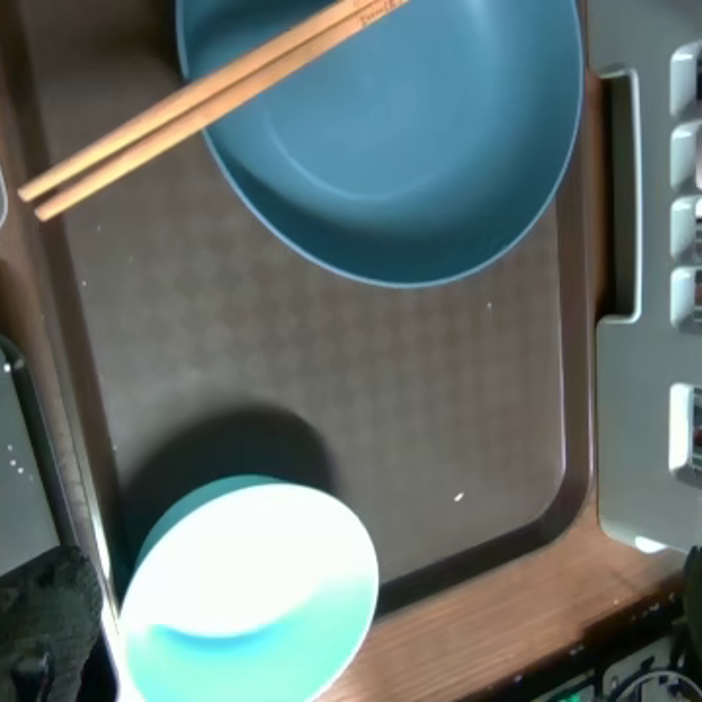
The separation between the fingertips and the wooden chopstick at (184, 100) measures 193 millimetres.
